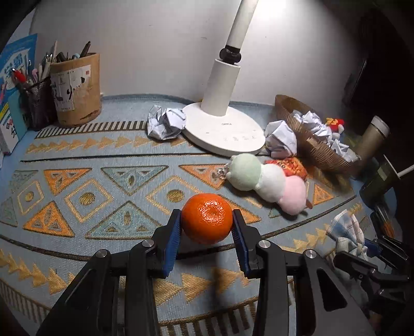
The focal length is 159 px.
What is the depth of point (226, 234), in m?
0.104
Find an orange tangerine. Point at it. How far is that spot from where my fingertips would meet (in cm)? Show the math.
Where the fingertips would meet: at (205, 214), depth ≈ 13.1 cm
Orange tangerine: at (207, 218), depth ≈ 10.0 cm
Forward = object depth − fingertip depth = 10.0 − 13.1 = -3.1 cm
Right of the fingertips ≈ 0.1 cm
Down from the fingertips ≈ -0.5 cm
Straight-line distance = √(forward² + right² + down²) = √((-3.1)² + 0.1² + (-0.5)²) = 3.1 cm
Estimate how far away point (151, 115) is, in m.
0.223
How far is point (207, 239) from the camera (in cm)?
10.0
